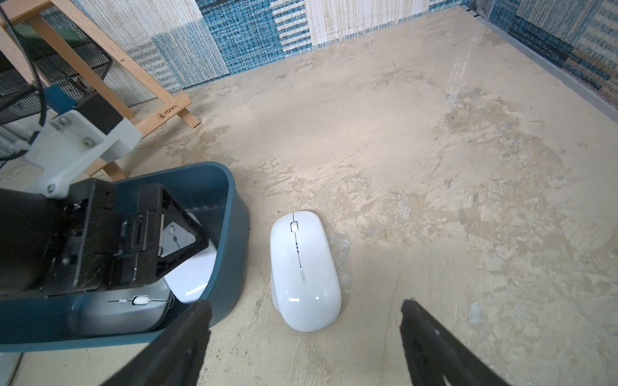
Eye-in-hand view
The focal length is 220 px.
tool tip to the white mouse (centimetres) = 9.5
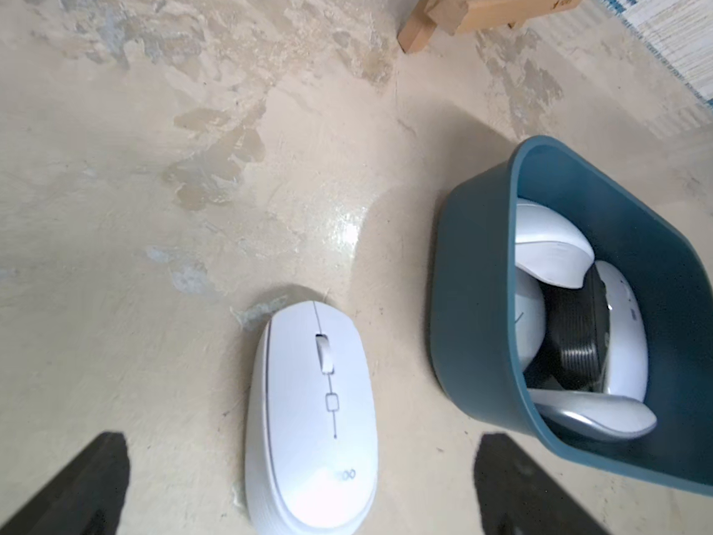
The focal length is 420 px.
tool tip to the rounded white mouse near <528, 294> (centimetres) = 22.1
